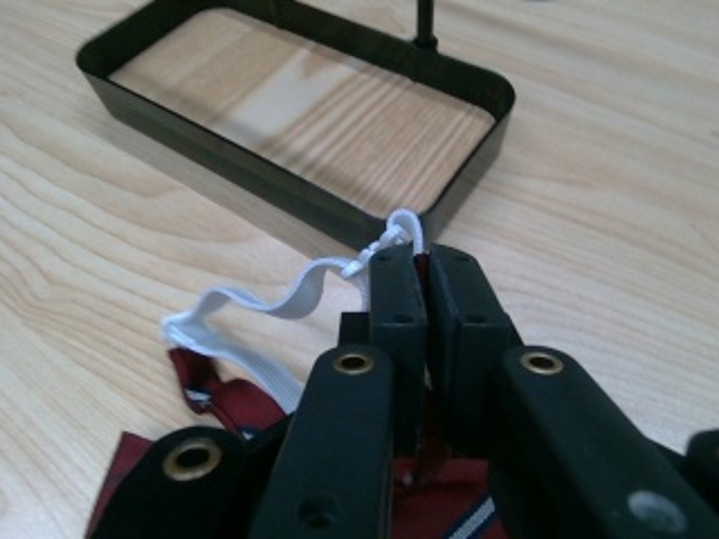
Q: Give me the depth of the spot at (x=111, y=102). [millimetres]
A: about 245 mm
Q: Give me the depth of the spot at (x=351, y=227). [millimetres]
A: about 191 mm
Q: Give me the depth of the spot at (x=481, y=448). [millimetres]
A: about 80 mm
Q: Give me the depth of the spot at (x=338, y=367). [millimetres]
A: about 72 mm
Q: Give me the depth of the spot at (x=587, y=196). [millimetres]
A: about 213 mm
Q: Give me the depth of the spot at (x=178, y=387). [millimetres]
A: about 180 mm
